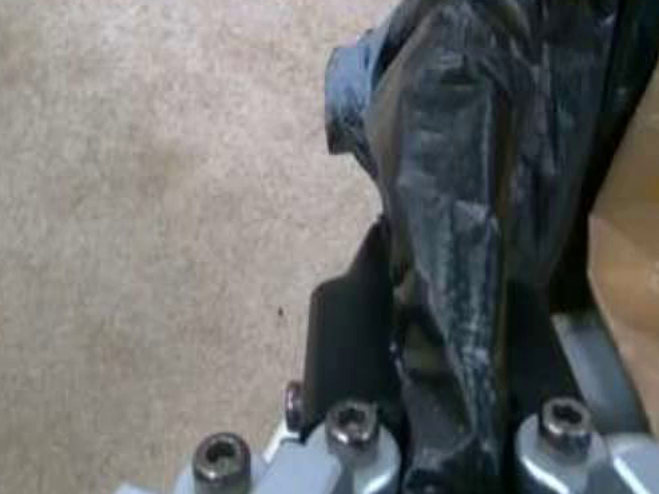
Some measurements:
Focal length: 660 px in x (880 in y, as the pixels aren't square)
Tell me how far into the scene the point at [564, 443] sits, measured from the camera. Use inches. 3.7 inches
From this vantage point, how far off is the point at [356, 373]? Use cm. 11.0 centimeters
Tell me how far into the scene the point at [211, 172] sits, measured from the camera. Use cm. 61.7 centimeters
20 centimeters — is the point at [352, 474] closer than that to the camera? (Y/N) Y
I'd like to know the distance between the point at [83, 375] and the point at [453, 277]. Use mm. 423 millimeters
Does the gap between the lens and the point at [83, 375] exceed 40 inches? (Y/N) N
